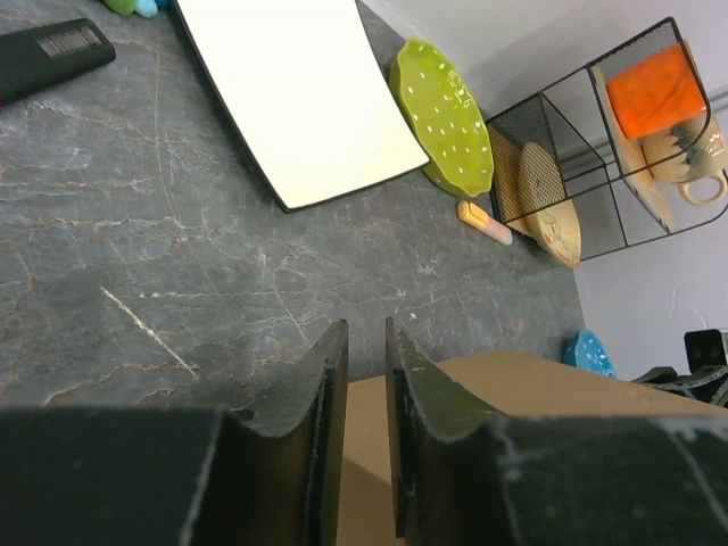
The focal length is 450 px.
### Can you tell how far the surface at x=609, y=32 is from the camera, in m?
approx. 0.594 m

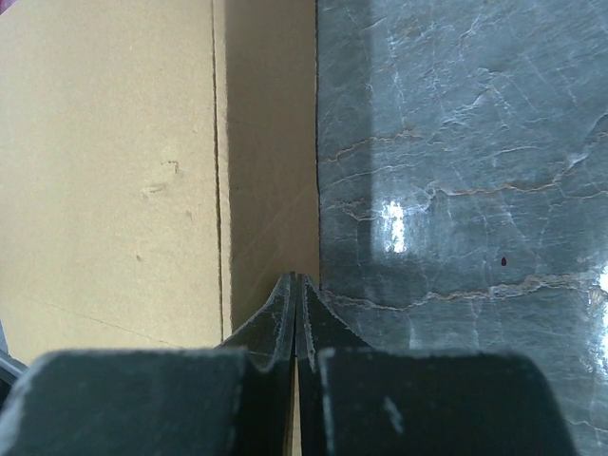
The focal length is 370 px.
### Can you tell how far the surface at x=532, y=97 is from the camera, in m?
approx. 0.125 m

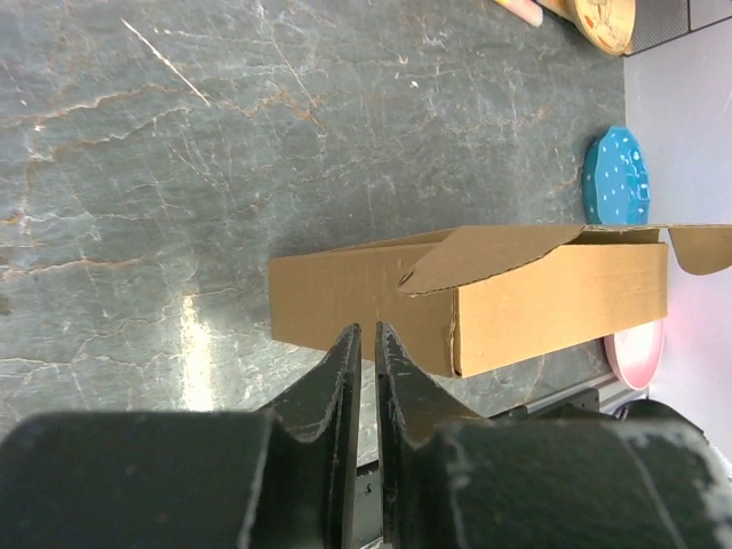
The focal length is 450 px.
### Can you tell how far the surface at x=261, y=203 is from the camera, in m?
approx. 0.333 m

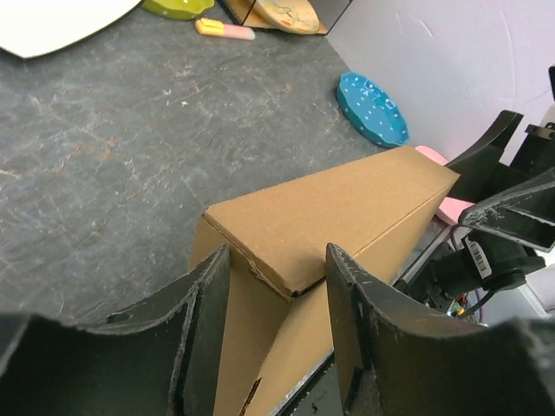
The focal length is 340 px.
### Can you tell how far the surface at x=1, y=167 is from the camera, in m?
approx. 0.277 m

